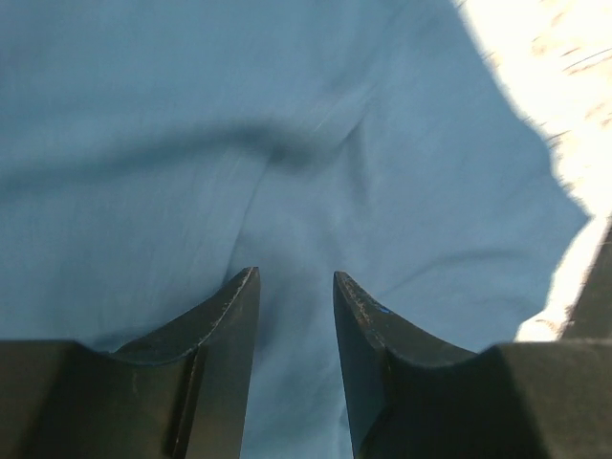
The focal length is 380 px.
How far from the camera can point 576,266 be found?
0.271 metres

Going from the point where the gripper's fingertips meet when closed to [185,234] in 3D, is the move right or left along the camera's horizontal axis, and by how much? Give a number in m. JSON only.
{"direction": "left", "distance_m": 0.042}

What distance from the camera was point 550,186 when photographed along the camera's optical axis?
243 millimetres

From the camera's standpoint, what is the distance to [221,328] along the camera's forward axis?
8.7 cm

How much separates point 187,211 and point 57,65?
6.2 centimetres

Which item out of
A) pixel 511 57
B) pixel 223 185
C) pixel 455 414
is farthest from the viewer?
pixel 511 57

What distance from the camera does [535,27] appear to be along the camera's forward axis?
219mm

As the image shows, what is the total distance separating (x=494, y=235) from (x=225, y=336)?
19.6 cm

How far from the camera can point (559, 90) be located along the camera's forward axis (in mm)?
237

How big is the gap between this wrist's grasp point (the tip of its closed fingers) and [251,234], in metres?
0.026

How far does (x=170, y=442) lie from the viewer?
0.196 ft

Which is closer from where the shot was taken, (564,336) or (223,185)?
(223,185)

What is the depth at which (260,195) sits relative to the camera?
15.6 cm

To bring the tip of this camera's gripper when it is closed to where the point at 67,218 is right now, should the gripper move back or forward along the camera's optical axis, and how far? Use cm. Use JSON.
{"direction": "back", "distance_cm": 2.6}

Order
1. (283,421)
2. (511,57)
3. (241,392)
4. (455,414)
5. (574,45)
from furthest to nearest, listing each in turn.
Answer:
1. (574,45)
2. (511,57)
3. (283,421)
4. (241,392)
5. (455,414)

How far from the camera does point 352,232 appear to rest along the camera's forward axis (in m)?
0.177

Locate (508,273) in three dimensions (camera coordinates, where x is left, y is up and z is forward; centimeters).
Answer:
(-13.4, -2.5, 23.7)

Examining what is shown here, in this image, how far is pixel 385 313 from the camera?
0.325ft

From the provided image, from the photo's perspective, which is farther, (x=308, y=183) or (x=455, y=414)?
(x=308, y=183)

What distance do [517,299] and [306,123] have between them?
189mm

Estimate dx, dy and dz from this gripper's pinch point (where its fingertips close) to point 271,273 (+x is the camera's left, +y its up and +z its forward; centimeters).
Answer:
(1.0, 0.1, 1.3)

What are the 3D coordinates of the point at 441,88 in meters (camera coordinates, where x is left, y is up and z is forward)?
(-0.074, 0.074, 0.192)

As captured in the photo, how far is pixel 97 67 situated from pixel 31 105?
0.078 feet

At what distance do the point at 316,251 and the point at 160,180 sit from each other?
74mm

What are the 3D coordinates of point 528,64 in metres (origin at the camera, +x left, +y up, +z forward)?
(-0.137, 0.100, 0.221)

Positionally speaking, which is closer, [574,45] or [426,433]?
[426,433]

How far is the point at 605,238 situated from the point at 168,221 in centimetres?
31.8
